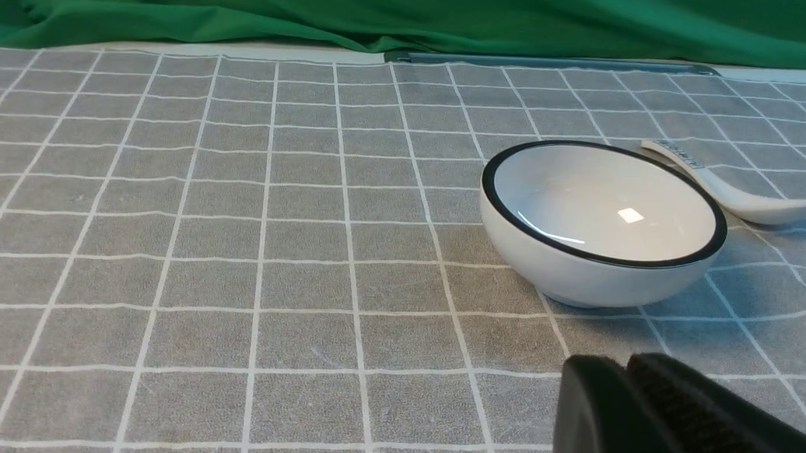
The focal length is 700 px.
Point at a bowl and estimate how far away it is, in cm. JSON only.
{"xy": [603, 225], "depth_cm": 37.7}
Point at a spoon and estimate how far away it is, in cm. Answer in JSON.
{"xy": [769, 211], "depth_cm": 41.8}
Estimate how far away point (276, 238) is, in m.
0.390
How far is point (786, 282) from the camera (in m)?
0.382
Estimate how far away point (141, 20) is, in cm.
60.1
